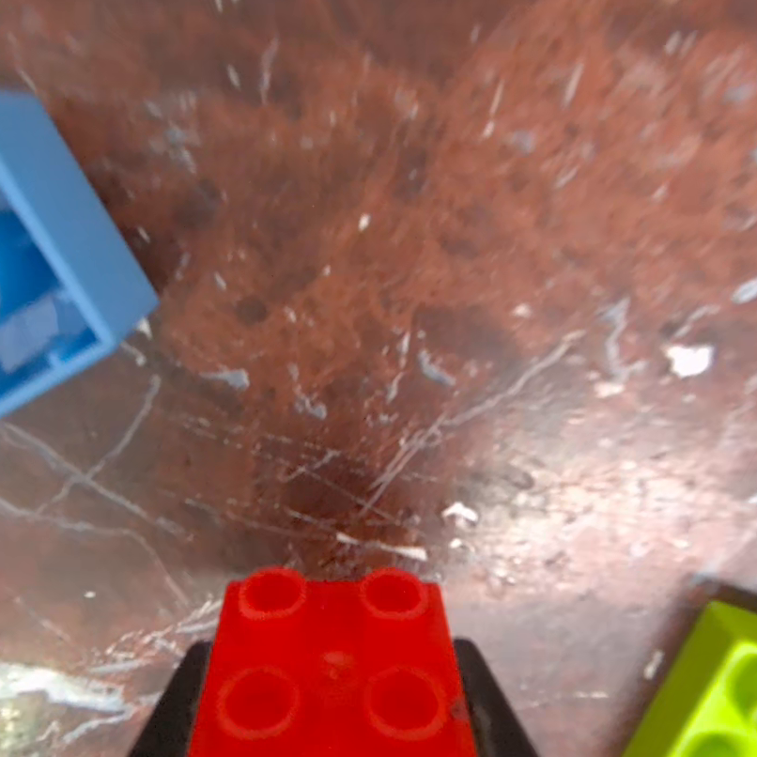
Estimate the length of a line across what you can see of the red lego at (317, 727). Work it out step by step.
Physical span ≈ 3.1 cm
Edge pixels: (193, 727), (471, 727)
Apparent span = 471 - 193 = 278 px
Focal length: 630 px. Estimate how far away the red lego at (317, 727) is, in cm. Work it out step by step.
Depth = focal length · physical span / apparent span = 630 · 3.1 / 278 = 7.0 cm
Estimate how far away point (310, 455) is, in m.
0.105
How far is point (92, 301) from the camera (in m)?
0.074
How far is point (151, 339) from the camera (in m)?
0.100
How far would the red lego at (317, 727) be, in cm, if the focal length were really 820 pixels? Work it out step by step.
Depth = focal length · physical span / apparent span = 820 · 3.1 / 278 = 9.1 cm
